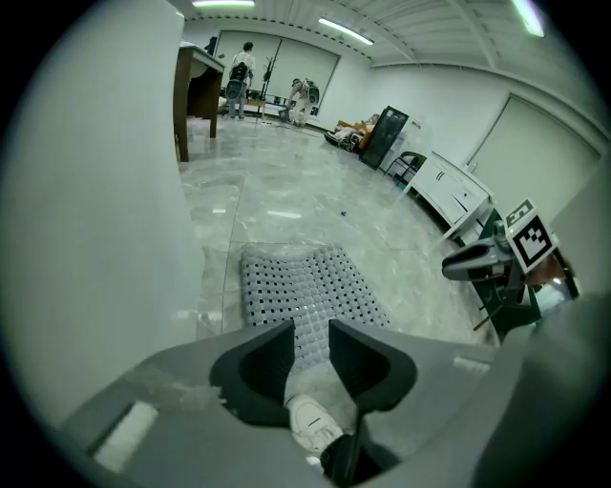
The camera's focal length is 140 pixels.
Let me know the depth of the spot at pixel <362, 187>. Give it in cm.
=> 126.5 cm.
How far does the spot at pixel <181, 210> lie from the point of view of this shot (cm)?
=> 24.9 cm.
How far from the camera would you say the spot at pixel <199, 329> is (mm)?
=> 280 mm.
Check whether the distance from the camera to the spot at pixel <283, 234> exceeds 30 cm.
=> Yep.
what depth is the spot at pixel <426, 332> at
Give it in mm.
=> 460 mm.
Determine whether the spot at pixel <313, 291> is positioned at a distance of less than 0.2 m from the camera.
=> Nope.
